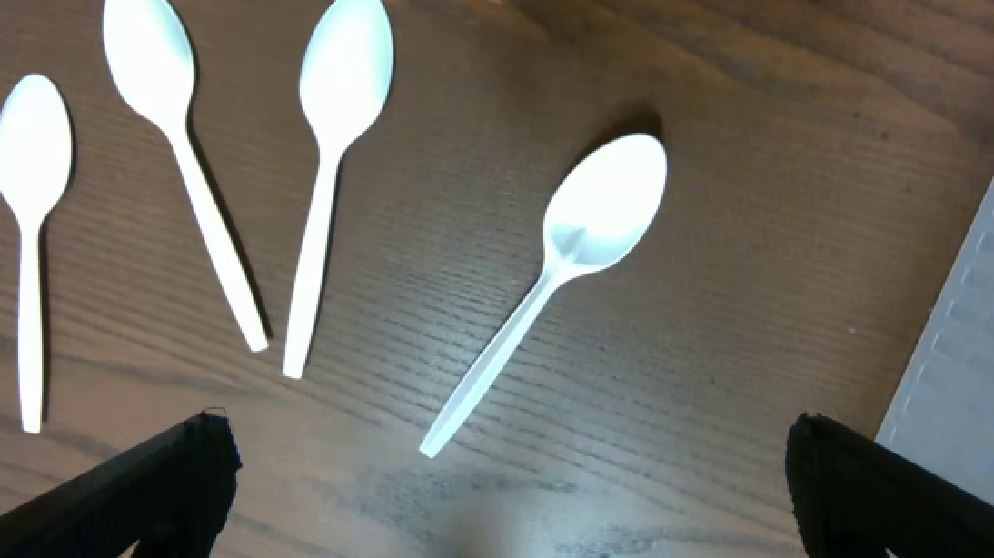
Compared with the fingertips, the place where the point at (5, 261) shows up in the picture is higher.
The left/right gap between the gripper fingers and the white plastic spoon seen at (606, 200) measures 0.039 m to the right.
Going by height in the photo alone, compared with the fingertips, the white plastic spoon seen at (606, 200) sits higher.
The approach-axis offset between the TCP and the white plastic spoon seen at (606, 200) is 0.141 m.
